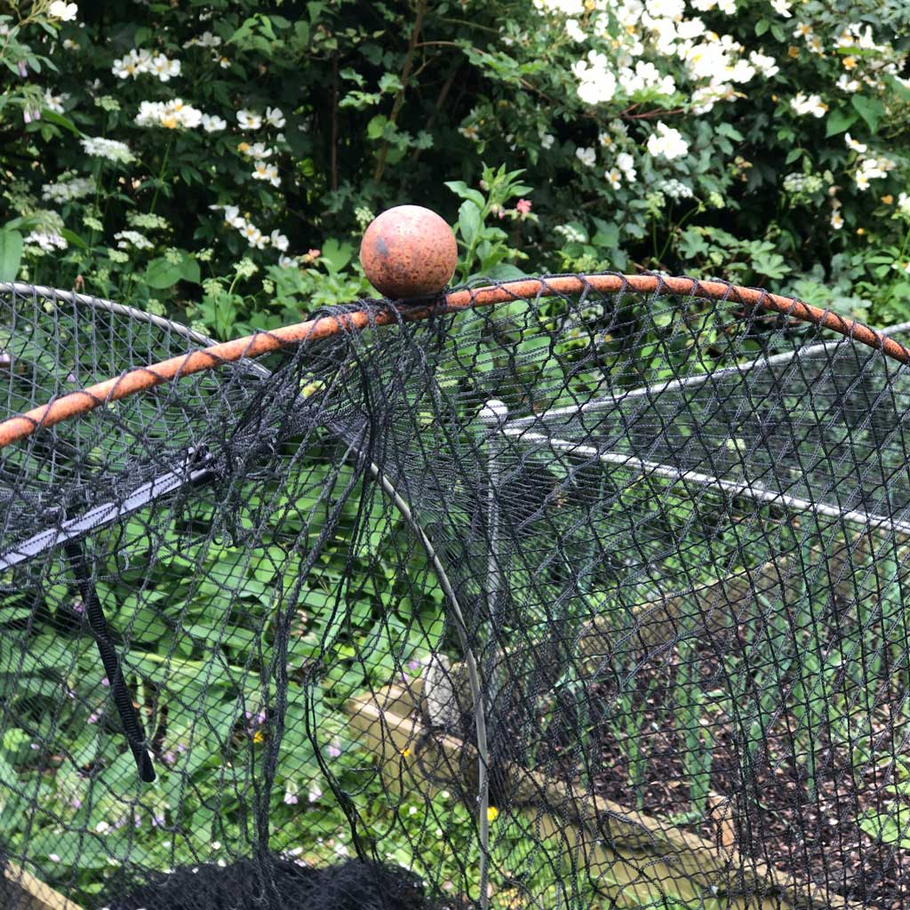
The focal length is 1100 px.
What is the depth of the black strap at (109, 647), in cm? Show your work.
Edges: (69, 541), (150, 783)
Physical span ≈ 41.6 cm
Apparent span = √((150 − 69)² + (783 − 541)²) = 255 px
Depth = focal length × physical span ÷ apparent span = 1100 × 41.6 ÷ 255 = 179.5 cm
